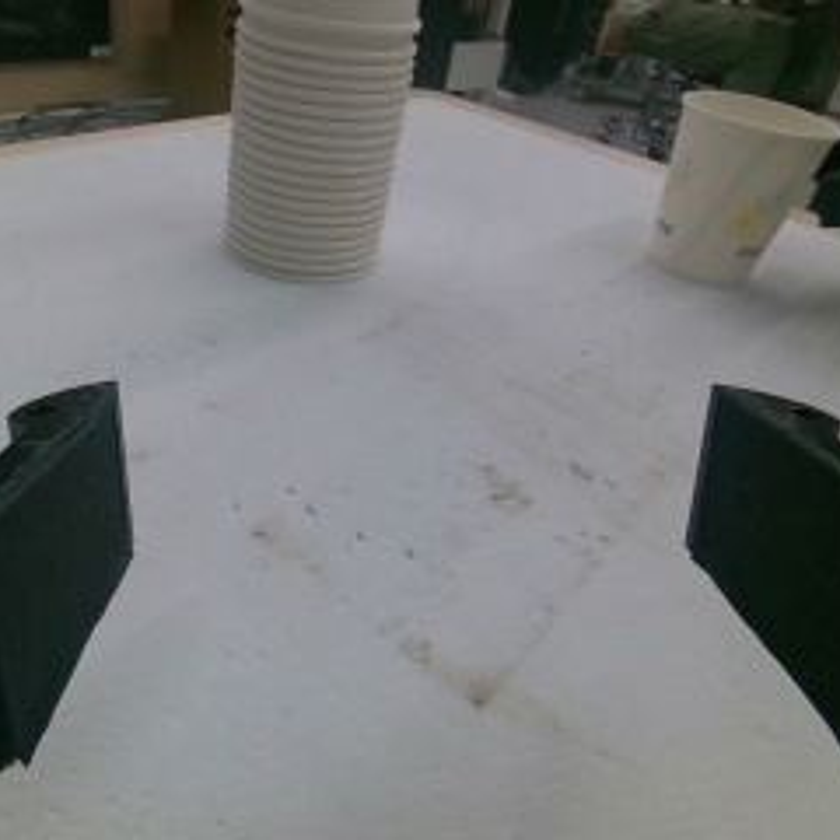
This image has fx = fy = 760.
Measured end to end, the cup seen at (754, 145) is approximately 9.2 cm.
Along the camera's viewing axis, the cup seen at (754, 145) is 34.1 cm out.
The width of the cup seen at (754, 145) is 5.9 cm.
